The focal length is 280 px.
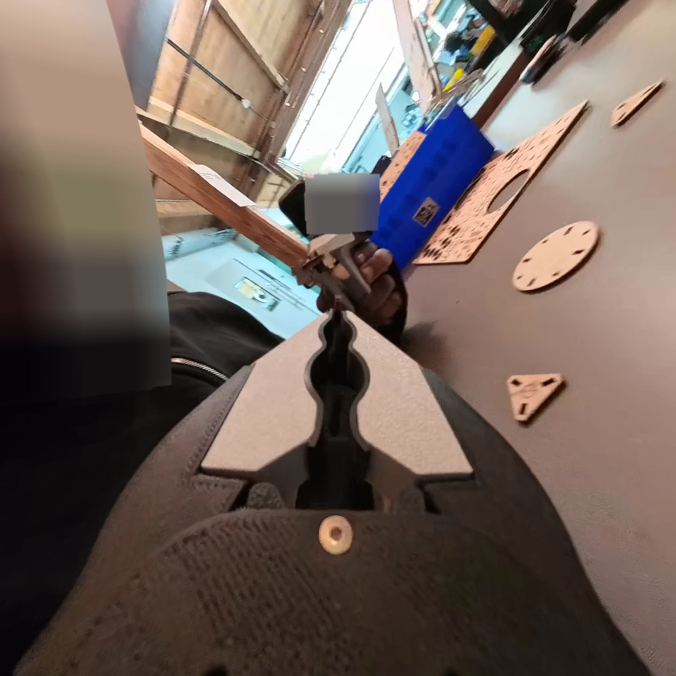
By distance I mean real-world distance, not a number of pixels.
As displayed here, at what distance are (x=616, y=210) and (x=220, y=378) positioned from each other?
319mm

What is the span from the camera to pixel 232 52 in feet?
12.375

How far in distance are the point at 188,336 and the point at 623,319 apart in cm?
34.6

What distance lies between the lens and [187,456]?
0.067 m

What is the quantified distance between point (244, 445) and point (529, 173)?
0.377 m

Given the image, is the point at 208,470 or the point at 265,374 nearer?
the point at 208,470

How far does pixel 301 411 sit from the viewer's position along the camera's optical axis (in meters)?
0.079

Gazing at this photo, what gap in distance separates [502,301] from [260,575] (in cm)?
22.5

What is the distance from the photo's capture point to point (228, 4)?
3.011 m

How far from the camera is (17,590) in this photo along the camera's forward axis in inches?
5.83

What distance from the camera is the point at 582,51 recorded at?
37.1cm

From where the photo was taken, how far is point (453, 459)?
66mm

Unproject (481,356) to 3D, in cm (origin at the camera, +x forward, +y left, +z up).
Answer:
(19.7, -9.9, -1.3)

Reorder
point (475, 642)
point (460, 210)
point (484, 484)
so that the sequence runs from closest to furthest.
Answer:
point (475, 642), point (484, 484), point (460, 210)

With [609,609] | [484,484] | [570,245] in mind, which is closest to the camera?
[484,484]

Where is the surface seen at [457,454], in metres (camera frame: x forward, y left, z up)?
(0.067, -0.028, -0.028)

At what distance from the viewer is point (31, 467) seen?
0.585 ft

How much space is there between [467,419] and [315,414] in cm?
4.1

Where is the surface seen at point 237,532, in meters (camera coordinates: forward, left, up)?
(0.050, 0.018, -0.034)

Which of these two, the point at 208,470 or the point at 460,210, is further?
the point at 460,210

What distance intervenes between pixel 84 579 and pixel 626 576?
135mm

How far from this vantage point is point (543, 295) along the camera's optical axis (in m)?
0.179

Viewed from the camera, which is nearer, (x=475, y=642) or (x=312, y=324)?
(x=475, y=642)
